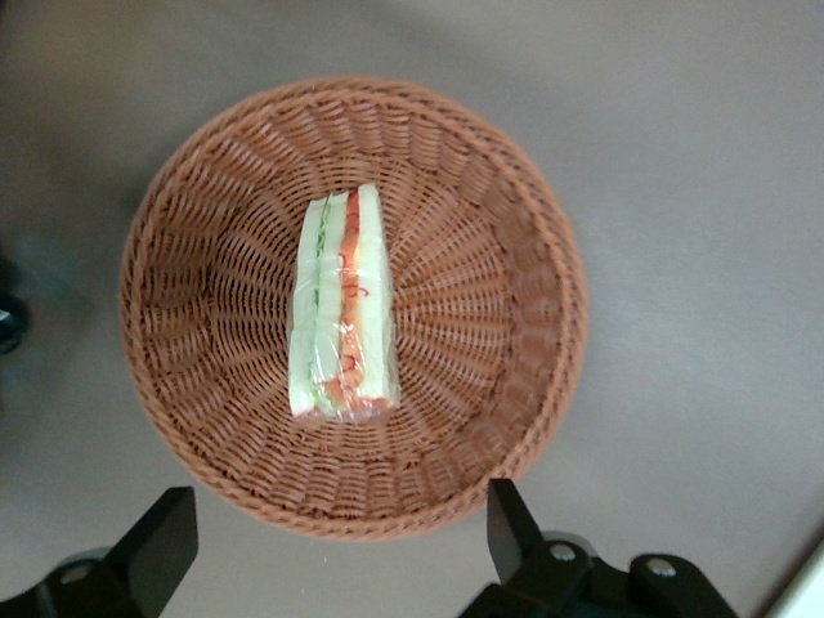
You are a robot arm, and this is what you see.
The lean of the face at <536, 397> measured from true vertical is 24 deg.
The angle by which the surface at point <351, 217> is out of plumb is 43 deg.
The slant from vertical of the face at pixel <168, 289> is 29 deg.
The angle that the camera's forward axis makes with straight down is 9 deg.
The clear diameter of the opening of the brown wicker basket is 274 mm.
